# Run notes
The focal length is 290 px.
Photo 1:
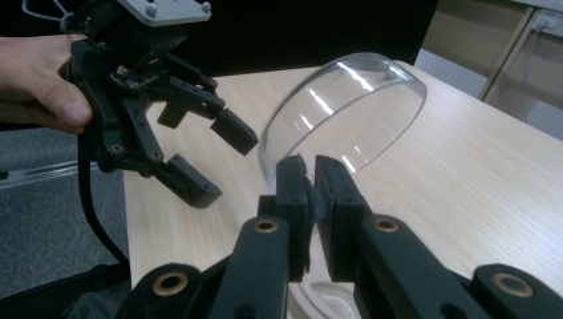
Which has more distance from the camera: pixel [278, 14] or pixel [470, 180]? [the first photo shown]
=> pixel [278, 14]
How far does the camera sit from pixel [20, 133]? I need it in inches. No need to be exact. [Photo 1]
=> roughly 50 inches
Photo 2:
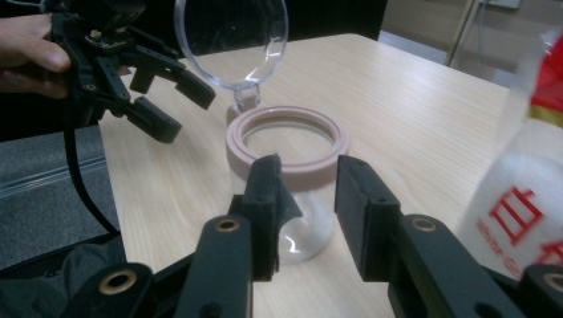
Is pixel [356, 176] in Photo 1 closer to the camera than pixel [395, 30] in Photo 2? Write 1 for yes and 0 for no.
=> 1
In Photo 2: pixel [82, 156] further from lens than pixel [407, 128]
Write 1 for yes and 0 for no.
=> 1
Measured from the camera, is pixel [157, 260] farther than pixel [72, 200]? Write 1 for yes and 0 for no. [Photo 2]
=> 0
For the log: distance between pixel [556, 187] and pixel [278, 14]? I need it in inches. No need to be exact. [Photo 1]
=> roughly 32 inches
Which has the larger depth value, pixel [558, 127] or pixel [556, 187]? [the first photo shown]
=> pixel [558, 127]
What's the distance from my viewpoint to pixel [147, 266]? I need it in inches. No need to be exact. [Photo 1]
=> roughly 9 inches
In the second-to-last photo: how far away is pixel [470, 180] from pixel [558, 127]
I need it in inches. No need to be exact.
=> roughly 68 inches
